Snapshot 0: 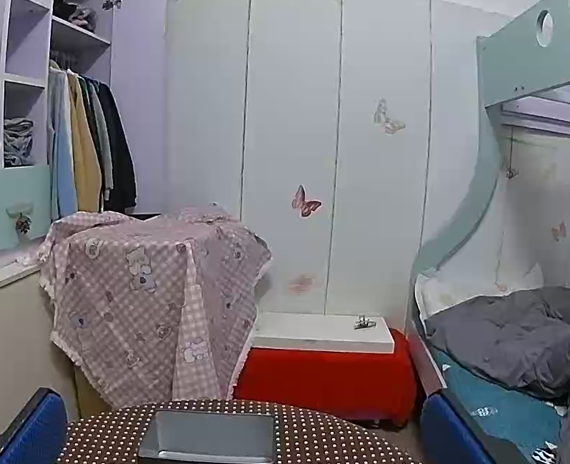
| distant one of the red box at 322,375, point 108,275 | the red box at 322,375 |
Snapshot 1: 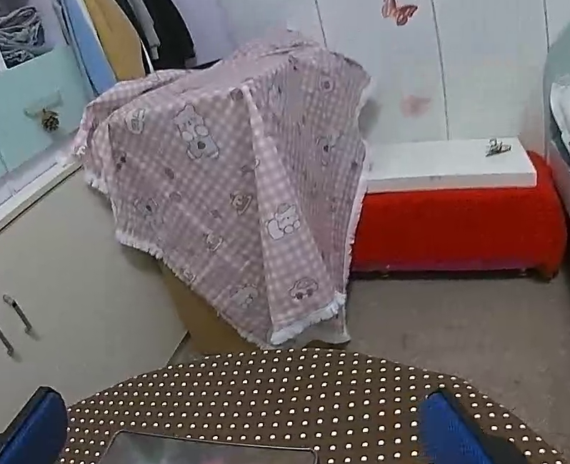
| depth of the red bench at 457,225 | 130 centimeters |
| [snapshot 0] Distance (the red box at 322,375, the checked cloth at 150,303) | 74 centimeters |
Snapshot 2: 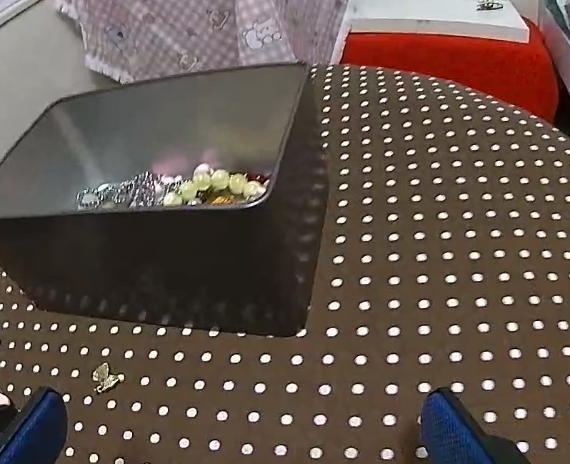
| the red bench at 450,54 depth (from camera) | 115 centimeters |
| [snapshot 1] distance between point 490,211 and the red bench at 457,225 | 11 centimeters |
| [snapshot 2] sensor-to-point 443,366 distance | 15 centimeters |
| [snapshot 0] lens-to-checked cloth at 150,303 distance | 120 centimeters |
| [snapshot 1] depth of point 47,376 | 87 centimeters |
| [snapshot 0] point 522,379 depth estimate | 114 centimeters |
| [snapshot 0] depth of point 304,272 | 192 centimeters |
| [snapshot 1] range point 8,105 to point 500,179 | 136 centimeters |
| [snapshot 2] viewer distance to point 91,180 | 25 centimeters |
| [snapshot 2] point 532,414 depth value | 13 centimeters |
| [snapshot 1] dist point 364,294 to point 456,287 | 32 centimeters |
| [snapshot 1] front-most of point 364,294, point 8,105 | point 8,105 |
